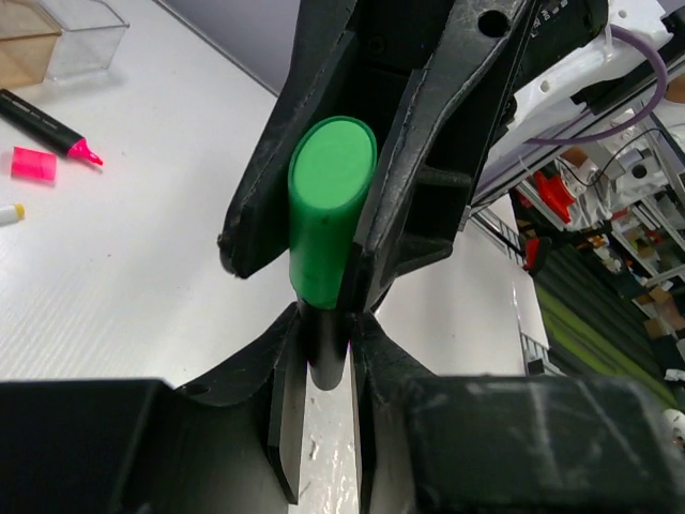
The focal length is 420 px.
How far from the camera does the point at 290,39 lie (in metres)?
0.661

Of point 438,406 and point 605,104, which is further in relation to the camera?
point 605,104

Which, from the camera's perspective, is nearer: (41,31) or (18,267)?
(18,267)

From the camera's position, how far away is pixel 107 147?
1.395ft

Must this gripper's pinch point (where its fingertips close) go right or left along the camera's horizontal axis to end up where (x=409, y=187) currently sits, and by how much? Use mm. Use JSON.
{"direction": "right", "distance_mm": 20}

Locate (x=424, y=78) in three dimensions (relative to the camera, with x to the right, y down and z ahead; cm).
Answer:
(2.0, -4.7, 10.6)

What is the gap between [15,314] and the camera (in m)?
0.306

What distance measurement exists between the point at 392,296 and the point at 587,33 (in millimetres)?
456

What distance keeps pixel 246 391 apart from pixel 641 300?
6.750 m

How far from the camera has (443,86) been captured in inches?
4.12

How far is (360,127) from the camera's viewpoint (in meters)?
0.096

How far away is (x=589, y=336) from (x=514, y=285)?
11.568ft

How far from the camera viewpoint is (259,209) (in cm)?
8.6

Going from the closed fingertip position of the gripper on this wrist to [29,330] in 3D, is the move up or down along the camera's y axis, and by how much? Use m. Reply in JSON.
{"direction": "down", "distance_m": 0.034}

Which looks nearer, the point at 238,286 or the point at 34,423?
the point at 34,423

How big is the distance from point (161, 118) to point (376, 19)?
17.63 inches

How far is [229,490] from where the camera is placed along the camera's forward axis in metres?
0.049

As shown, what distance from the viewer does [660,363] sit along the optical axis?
498.1cm

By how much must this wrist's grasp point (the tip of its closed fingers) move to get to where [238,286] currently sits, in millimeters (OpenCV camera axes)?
(-109, 9, 299)

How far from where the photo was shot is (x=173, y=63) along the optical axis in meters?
0.553

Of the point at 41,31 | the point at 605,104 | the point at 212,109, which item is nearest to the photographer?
the point at 41,31

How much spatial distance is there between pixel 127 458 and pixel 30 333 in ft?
1.158

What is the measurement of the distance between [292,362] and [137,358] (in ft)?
1.016

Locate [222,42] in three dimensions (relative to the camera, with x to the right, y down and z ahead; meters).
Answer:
(-0.200, -0.358, 0.673)

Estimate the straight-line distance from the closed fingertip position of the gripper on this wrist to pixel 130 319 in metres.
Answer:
0.277

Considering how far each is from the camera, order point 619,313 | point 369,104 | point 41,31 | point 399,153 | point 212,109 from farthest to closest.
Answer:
point 619,313
point 212,109
point 41,31
point 369,104
point 399,153

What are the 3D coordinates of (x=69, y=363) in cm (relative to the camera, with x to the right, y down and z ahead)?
(-20.9, 7.6, 31.3)
